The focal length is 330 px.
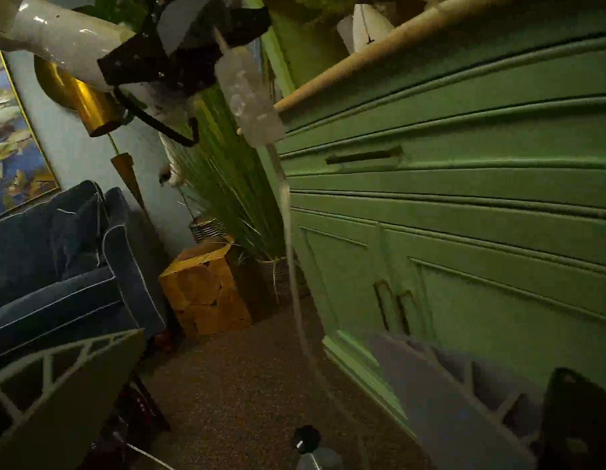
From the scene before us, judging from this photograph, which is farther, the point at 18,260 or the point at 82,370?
the point at 18,260

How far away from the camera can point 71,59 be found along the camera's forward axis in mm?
357

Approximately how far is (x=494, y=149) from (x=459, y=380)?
300 millimetres

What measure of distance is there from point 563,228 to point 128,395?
42.76 inches

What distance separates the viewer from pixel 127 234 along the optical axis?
1.340m

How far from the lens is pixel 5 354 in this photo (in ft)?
3.528

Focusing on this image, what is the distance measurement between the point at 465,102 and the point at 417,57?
7.0 centimetres

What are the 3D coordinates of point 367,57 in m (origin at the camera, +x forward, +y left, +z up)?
(0.360, -0.074, 0.198)

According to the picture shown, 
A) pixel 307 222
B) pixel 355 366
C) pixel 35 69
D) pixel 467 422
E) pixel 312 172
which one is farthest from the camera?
pixel 35 69

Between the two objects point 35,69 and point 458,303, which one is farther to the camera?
point 35,69

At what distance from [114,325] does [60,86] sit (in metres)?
1.596

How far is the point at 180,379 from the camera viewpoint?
1.192m

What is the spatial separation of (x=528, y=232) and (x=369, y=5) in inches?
19.91

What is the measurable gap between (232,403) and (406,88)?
1017mm

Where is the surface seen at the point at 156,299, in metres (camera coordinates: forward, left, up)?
(1.366, 0.650, -0.288)

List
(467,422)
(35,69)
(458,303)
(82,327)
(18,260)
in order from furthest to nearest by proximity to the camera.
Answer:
(35,69) > (18,260) > (82,327) > (458,303) > (467,422)

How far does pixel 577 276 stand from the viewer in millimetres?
276

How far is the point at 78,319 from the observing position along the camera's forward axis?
1201mm

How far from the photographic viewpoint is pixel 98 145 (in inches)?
76.60

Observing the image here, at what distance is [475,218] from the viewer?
361 mm

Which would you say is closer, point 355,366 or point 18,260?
point 355,366

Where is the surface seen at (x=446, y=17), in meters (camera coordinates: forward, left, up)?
(0.258, -0.123, 0.181)

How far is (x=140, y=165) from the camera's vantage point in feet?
6.530
